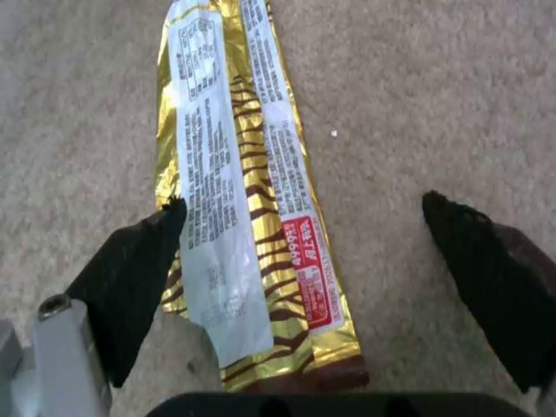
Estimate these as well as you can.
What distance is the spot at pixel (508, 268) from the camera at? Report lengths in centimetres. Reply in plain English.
From where the picture was taken, the spot at pixel (508, 268) is about 8.0 centimeters away.
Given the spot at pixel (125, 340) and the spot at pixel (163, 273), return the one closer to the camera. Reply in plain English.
Of the spot at pixel (125, 340) and the spot at pixel (163, 273), the one in front from the camera's view is the spot at pixel (125, 340).
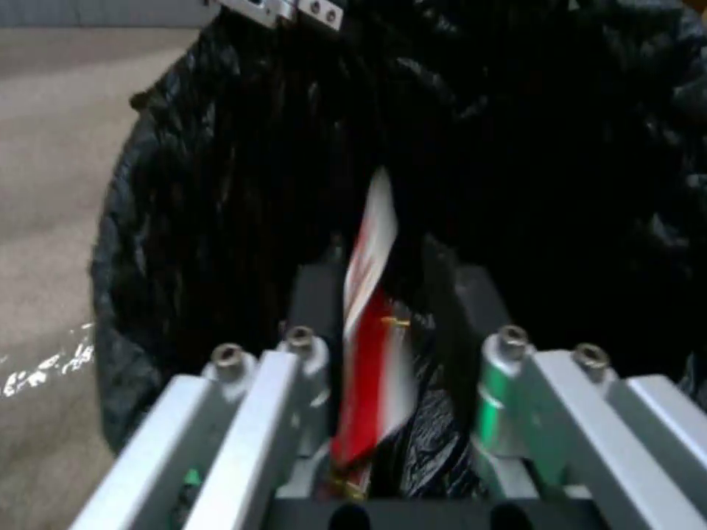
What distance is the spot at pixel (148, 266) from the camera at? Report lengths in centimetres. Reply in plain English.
From where the picture was taken, the spot at pixel (148, 266) is about 18.0 centimeters away.
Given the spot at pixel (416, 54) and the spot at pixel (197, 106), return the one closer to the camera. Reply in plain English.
Of the spot at pixel (416, 54) and the spot at pixel (197, 106), the one in front from the camera's view is the spot at pixel (197, 106).
